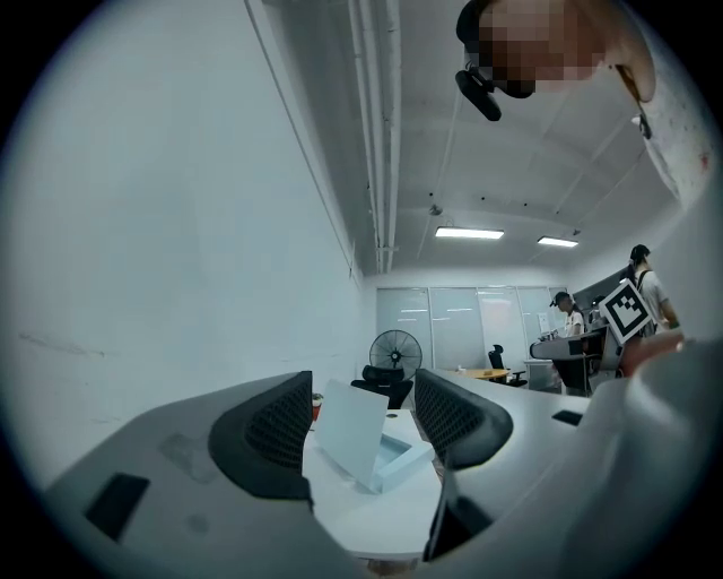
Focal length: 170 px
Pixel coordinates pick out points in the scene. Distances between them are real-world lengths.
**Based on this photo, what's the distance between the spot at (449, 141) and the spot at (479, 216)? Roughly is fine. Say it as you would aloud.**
Two hundred nine centimetres

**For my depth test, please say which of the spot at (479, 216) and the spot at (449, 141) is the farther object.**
The spot at (479, 216)

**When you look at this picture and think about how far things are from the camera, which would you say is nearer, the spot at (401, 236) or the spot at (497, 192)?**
The spot at (497, 192)

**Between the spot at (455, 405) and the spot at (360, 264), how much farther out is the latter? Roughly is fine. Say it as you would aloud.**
Three hundred nineteen centimetres

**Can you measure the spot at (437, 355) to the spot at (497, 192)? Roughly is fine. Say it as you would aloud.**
Three hundred twenty centimetres

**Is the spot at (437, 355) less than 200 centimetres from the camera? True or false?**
False

